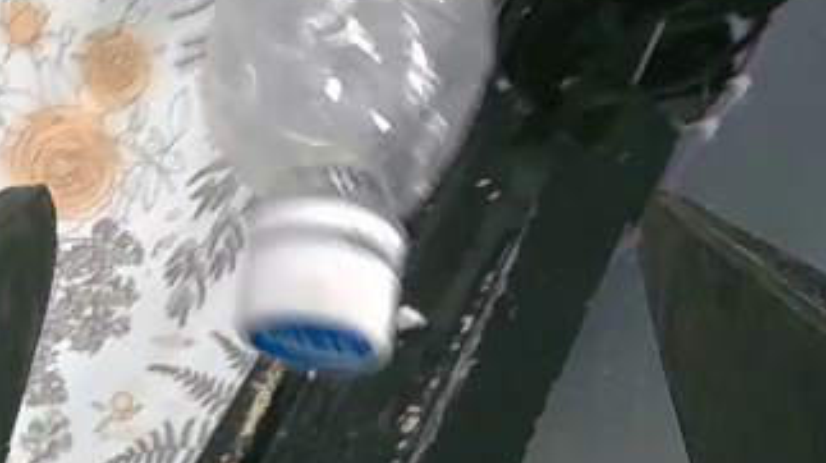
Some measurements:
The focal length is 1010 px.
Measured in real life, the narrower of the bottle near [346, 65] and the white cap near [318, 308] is the white cap.
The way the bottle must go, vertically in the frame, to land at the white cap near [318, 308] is down.
